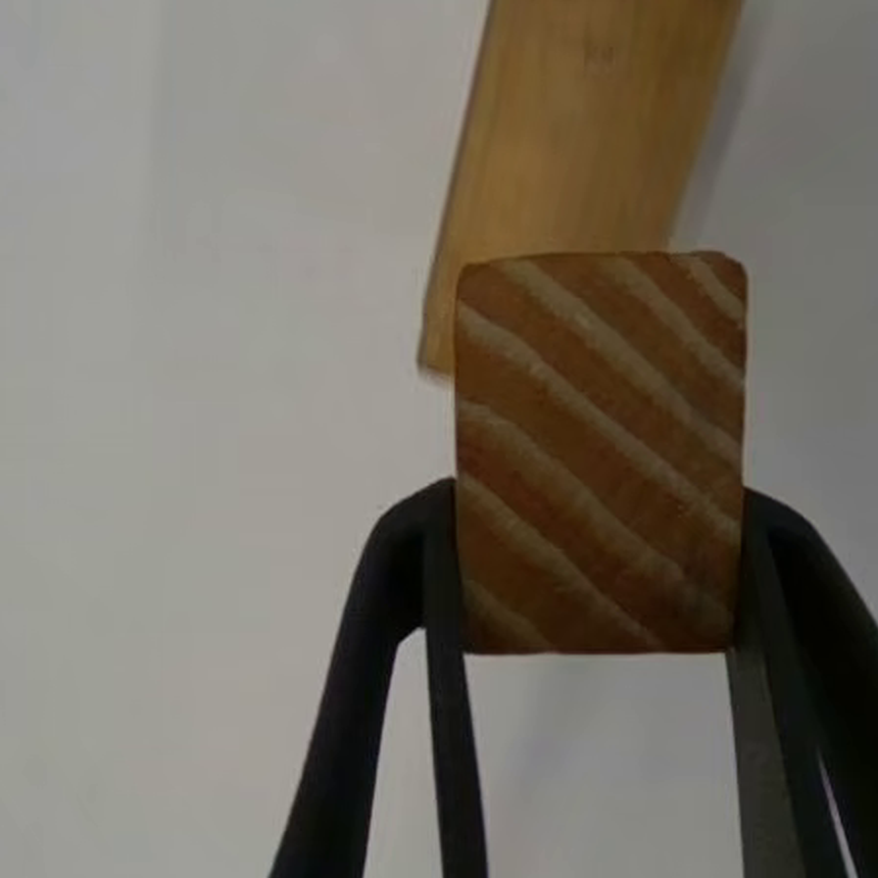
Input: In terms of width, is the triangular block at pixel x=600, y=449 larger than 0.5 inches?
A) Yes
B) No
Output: A)
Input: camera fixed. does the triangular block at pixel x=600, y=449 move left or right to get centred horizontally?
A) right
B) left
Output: B)
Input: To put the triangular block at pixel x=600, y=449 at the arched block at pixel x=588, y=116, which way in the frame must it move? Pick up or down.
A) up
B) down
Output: A)
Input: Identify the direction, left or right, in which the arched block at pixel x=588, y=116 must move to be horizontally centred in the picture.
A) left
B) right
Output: A)
